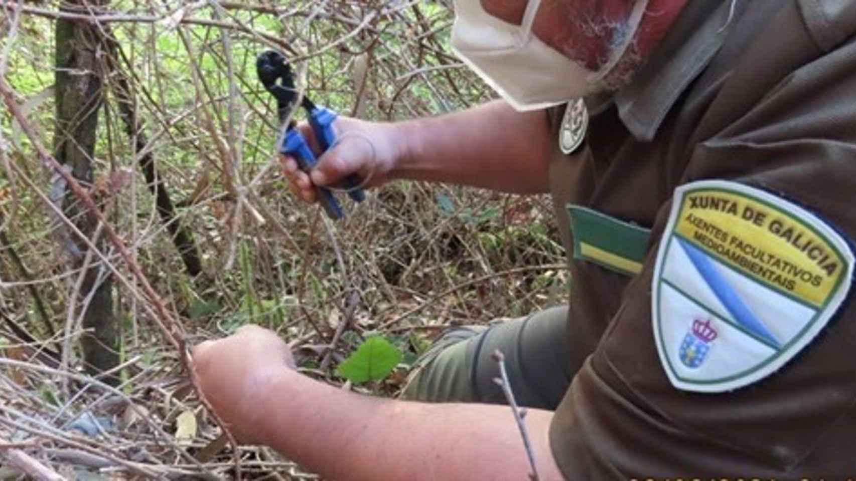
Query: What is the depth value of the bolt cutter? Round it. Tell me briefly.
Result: Looks like 183 cm.
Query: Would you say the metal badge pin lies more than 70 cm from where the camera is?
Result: Yes
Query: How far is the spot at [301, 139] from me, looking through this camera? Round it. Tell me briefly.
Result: Around 184 cm.
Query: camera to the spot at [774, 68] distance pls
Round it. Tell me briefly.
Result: I'd say 140 cm.
